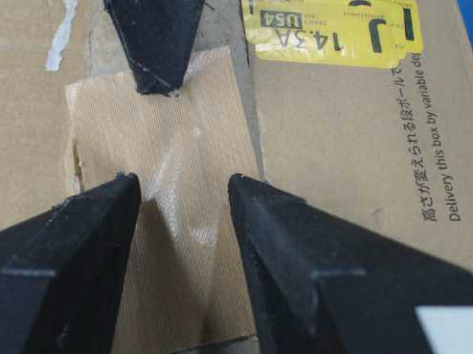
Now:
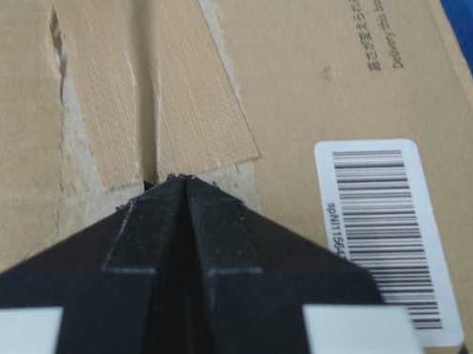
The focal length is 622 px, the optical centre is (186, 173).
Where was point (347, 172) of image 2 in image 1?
hidden
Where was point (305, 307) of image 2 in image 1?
on the gripper
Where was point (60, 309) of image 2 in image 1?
on the gripper
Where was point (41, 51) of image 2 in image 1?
[61, 172]
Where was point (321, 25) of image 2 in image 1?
[373, 158]
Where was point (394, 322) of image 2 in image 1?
on the gripper
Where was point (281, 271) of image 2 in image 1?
on the gripper
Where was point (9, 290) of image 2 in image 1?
on the gripper
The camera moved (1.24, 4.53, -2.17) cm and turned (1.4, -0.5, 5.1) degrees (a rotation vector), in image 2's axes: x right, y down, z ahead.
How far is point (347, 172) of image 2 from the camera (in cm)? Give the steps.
Match in image 1: hidden, so can't triangulate
Estimated depth: about 18.5 cm
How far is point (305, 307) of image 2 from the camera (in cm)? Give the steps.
Match in image 1: it moves with the camera, so can't triangulate
Estimated depth: about 8.6 cm
